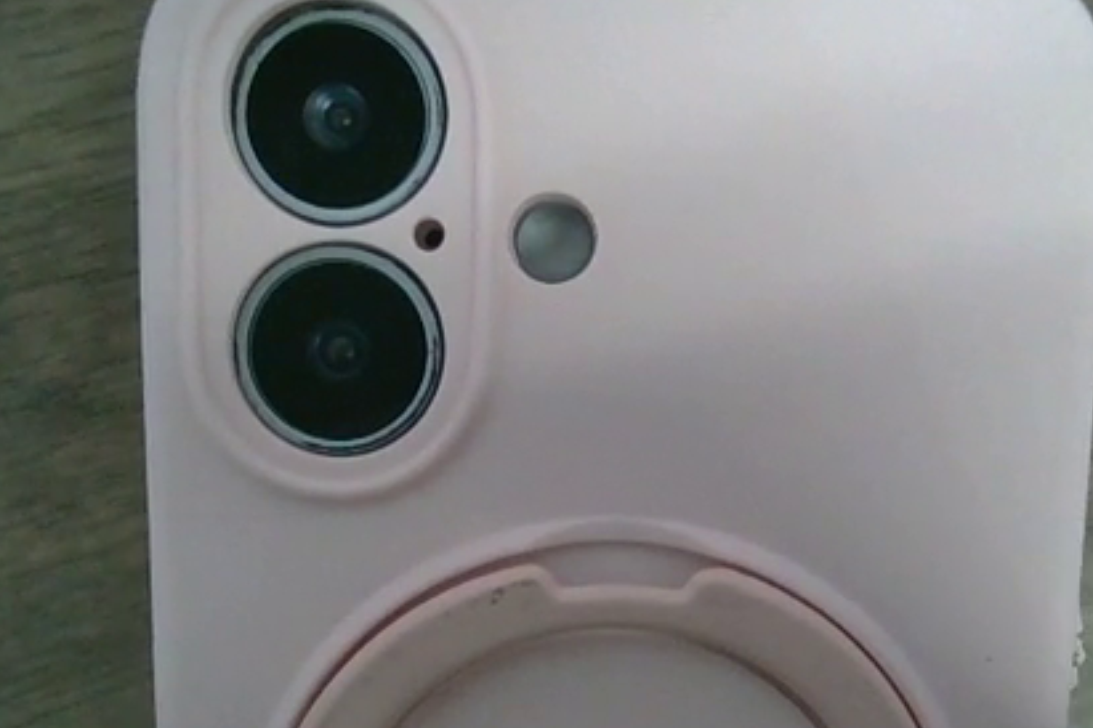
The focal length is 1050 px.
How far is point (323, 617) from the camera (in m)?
0.081
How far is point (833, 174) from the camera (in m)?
0.078
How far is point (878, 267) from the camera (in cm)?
7.9
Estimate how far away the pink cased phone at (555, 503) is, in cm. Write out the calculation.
True size ≈ 7.3 cm
Edges: (150, 503), (1086, 503)
Apparent size = 1086 - 150 = 936 px
Distance = focal length · true size / apparent size = 1050 · 7.3 / 936 = 8.2 cm
